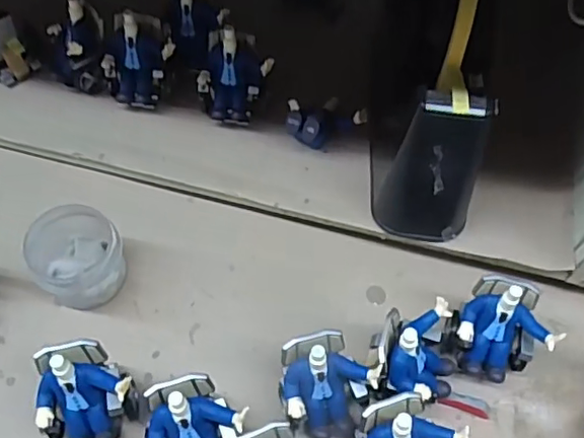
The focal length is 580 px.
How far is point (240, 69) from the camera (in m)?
0.385
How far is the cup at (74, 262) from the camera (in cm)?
36.0
